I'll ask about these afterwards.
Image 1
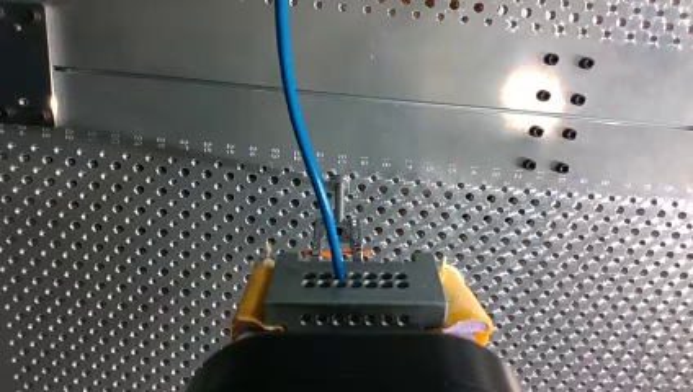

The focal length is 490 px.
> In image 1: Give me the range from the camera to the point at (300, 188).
approximately 44.7 cm
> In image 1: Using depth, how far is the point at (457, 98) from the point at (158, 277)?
approximately 32.4 cm
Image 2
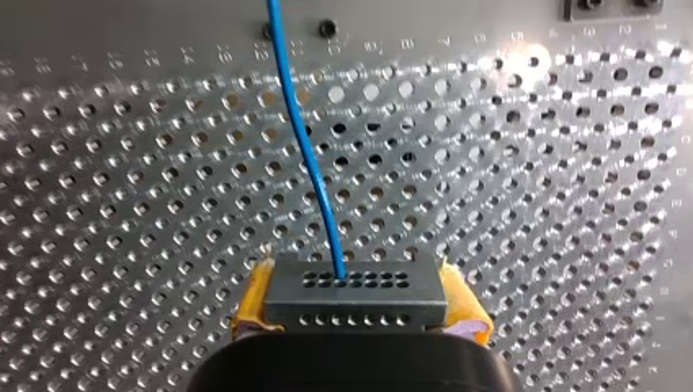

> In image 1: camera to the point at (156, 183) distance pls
approximately 44.5 cm
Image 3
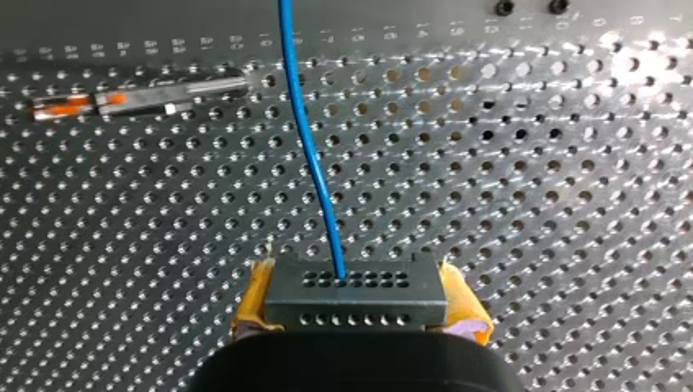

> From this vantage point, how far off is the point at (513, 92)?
approximately 30.2 cm
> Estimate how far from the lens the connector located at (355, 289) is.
approximately 11.5 cm
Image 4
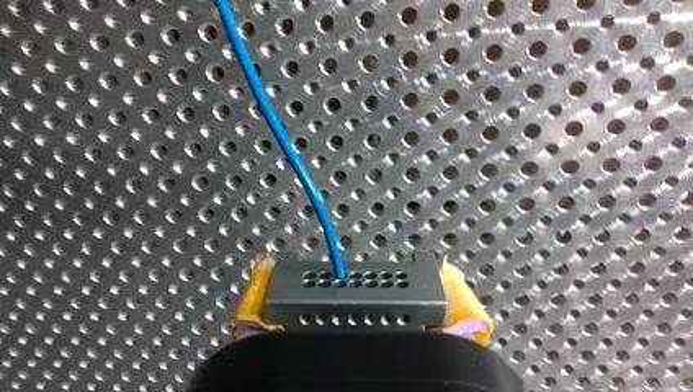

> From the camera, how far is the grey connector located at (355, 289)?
approximately 11.6 cm
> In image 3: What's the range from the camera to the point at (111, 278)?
approximately 39.2 cm
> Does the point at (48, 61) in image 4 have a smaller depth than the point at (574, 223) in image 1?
yes
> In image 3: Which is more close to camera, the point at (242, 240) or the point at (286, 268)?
the point at (286, 268)
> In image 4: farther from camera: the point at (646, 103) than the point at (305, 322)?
yes
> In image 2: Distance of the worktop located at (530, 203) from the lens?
approximately 30.0 cm
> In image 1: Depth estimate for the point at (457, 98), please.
approximately 42.5 cm
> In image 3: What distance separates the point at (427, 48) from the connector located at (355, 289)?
approximately 22.7 cm
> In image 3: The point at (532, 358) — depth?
approximately 35.5 cm
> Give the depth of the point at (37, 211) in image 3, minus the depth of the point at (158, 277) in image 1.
-8.8 cm
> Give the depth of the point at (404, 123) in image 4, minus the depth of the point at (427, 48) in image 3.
-4.6 cm
